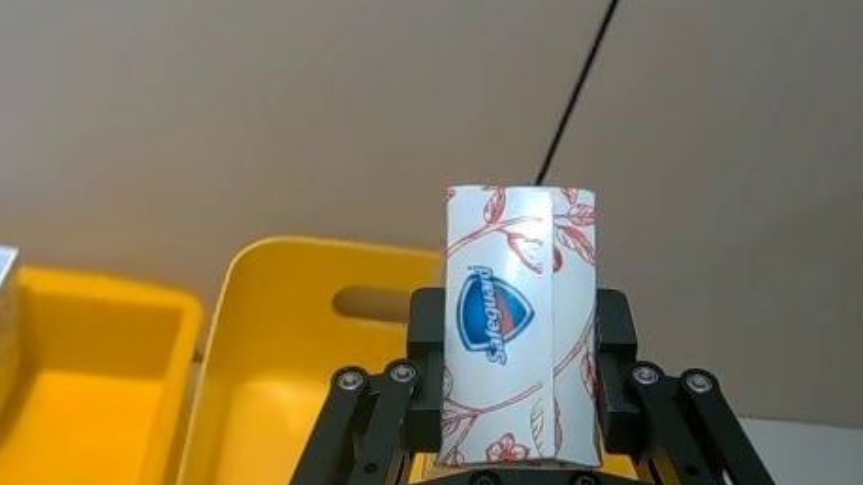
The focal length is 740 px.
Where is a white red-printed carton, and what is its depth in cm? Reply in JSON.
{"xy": [517, 288], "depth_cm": 15.9}
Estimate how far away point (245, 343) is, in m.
0.433
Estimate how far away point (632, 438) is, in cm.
14.8
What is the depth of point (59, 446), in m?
0.395
